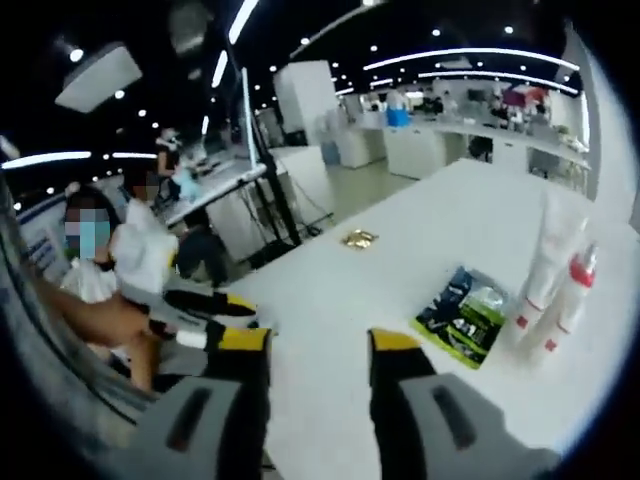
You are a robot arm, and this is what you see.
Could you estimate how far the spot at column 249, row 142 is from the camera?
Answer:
Estimated at 40.6 centimetres.
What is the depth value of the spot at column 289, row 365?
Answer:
Around 23.8 centimetres.
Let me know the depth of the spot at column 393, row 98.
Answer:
I'd say 318.8 centimetres.
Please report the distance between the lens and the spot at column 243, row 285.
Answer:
The spot at column 243, row 285 sits about 40.3 centimetres away.
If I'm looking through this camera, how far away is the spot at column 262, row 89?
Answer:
402.4 centimetres, roughly.
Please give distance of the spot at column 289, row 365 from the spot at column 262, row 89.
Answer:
approx 551.7 centimetres
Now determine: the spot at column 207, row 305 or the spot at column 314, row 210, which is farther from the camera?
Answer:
Looks like the spot at column 314, row 210.
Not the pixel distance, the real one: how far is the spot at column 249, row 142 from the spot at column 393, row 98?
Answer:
Roughly 403.6 centimetres.
